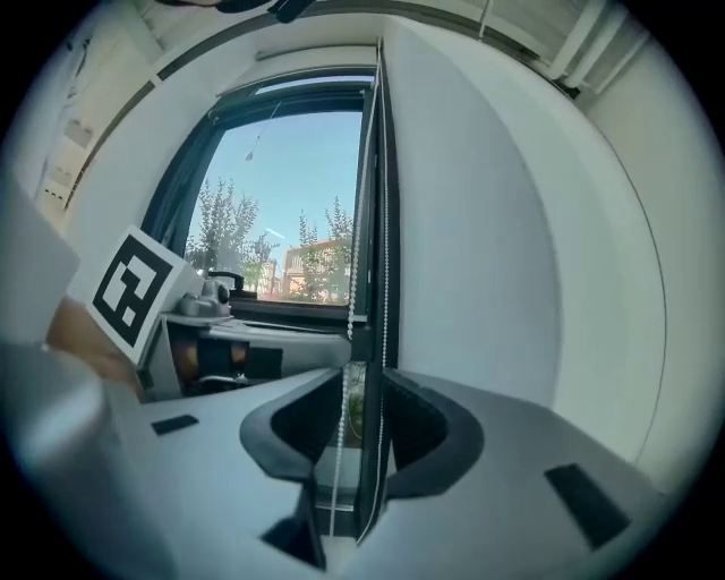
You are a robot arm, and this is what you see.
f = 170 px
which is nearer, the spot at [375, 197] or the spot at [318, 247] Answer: the spot at [375, 197]
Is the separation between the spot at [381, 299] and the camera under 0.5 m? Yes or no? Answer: yes
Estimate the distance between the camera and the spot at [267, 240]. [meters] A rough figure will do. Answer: 0.41 m
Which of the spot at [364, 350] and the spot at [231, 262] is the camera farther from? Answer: the spot at [231, 262]
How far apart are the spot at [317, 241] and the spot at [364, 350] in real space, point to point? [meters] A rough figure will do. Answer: 0.28 m
